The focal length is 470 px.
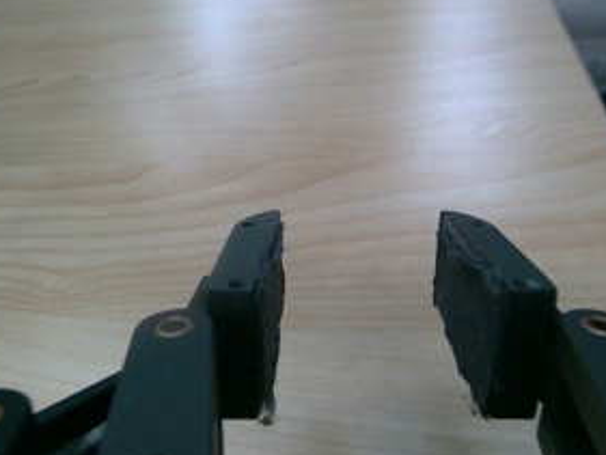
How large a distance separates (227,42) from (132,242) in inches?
7.37

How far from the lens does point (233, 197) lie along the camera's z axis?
0.646 ft

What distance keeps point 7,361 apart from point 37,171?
0.115 m

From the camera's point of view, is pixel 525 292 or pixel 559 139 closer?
pixel 525 292

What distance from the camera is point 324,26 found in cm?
31.0

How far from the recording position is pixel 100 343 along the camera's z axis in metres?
0.154

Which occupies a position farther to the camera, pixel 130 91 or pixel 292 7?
pixel 292 7

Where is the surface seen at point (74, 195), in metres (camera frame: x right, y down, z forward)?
(-0.104, -0.015, 0.217)

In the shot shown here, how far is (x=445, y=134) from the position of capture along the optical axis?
203 mm

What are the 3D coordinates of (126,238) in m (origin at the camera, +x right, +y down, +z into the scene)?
(-0.070, 0.004, 0.190)

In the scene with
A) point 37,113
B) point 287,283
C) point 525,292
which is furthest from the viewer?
point 37,113

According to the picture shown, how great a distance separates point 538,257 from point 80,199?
0.188 metres

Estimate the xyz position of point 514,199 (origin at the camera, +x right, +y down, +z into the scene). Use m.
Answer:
(0.077, -0.010, 0.168)

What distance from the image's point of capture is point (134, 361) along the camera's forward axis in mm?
63

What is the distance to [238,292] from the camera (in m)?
0.072

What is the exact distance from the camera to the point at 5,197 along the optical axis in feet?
0.741

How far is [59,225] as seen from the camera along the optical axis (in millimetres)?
203

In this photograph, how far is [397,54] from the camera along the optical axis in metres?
0.265

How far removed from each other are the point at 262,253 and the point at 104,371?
0.299 ft

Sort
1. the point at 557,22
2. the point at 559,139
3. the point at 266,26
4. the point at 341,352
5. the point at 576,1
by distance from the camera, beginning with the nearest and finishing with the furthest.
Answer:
1. the point at 341,352
2. the point at 559,139
3. the point at 557,22
4. the point at 266,26
5. the point at 576,1

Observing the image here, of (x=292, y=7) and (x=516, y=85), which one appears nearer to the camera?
(x=516, y=85)

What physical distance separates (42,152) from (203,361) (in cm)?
23.2

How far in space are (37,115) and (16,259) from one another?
0.129m
